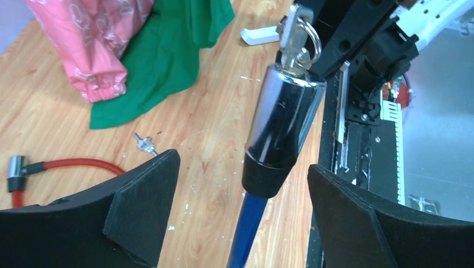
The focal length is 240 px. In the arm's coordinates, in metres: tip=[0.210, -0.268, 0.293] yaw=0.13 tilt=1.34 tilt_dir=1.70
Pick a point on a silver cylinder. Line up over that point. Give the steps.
Silver cylinder: at (292, 92)
Spot straight below the gripper: (240, 166)
Offset right in the image ≈ 0.019 m
Offset up in the image ≈ 0.006 m
Image right, in the arm's axes = (cos(yaw), sin(yaw)) = (cos(0.13), sin(0.13)) = (0.992, 0.130)
Image up, in the arm's axes = (-sin(yaw), cos(yaw)) = (-0.130, 0.992)
Move = offset right · image right + offset up · image up = 0.019 · (0.992, 0.130) + 0.006 · (-0.130, 0.992) = (0.018, 0.008) m
New position = tip + move = (0.210, -0.268) + (0.018, 0.008) = (0.228, -0.260) m
Distance to move = √(0.018² + 0.008²) = 0.01970 m
Lined up before moving (within 0.02 m)? 0.01970 < 0.02, so yes
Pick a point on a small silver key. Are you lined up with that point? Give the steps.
Small silver key: at (145, 145)
Spot straight below the gripper: (240, 166)
Offset right in the image ≈ -0.175 m
Offset up in the image ≈ 0.131 m
Image right, in the arm's axes = (cos(yaw), sin(yaw)) = (cos(0.13), sin(0.13)) = (0.992, 0.130)
Image up, in the arm's axes = (-sin(yaw), cos(yaw)) = (-0.130, 0.992)
Move = offset right · image right + offset up · image up = -0.175 · (0.992, 0.130) + 0.131 · (-0.130, 0.992) = (-0.191, 0.107) m
New position = tip + move = (0.210, -0.268) + (-0.191, 0.107) = (0.019, -0.161) m
Distance to move = √((-0.191)² + 0.107²) = 0.219 m
Lined up (within 0.02 m)? 0.219 ≥ 0.02, so no
